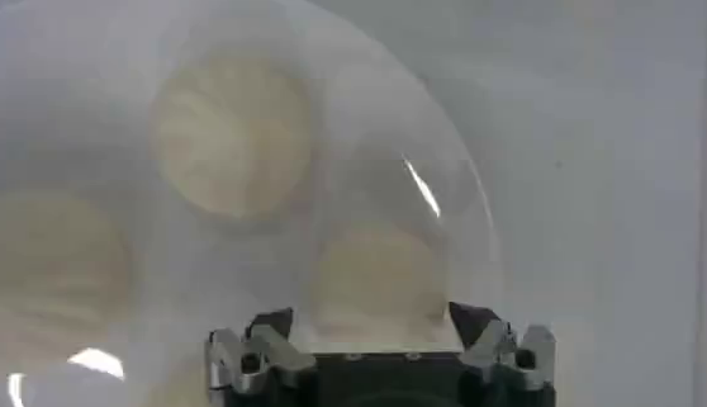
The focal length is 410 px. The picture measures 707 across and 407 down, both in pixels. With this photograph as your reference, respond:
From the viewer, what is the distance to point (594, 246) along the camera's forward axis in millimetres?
292

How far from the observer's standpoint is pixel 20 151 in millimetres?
183

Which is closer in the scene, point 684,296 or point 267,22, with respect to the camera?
point 267,22

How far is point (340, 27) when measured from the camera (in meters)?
0.215

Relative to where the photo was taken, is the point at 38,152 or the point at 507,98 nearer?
the point at 38,152

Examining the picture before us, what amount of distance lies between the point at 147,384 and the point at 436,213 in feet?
0.582

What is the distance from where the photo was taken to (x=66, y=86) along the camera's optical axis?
18.7 centimetres

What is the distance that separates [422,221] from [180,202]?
13.2 centimetres

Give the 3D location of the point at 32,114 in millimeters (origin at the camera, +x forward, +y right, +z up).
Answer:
(183, -143, 40)

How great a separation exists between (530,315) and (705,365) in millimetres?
174

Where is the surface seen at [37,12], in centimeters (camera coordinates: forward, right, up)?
(17.8, -13.6, 8.2)

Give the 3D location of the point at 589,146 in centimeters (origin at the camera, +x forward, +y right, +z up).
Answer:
(29.5, 16.9, 4.1)

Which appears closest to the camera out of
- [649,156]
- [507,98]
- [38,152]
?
[38,152]

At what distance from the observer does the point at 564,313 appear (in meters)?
0.281

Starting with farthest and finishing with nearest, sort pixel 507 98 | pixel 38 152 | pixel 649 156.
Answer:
pixel 649 156 > pixel 507 98 > pixel 38 152

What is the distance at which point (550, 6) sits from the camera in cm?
29.0

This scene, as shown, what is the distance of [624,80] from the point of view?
0.307 m

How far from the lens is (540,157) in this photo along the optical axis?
0.922 feet

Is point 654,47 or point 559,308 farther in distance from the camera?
point 654,47

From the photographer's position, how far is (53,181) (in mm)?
189

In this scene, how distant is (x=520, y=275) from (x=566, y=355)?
69mm

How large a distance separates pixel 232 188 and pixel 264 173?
1.8cm

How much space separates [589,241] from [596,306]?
0.046 meters
